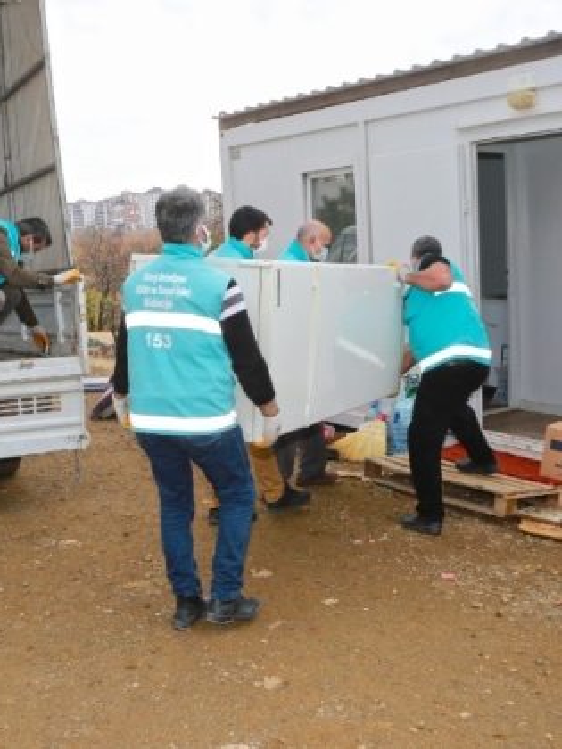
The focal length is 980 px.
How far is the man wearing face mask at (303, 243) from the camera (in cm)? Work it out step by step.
Opposite edges: (279, 254), (327, 254)
True size ≈ 30.1 cm
Size in pixels = 327 - 279 = 48 px
Distance from the camera = focal length * true size / size in pixels = 980 * 30.1 / 48 = 614.5 cm
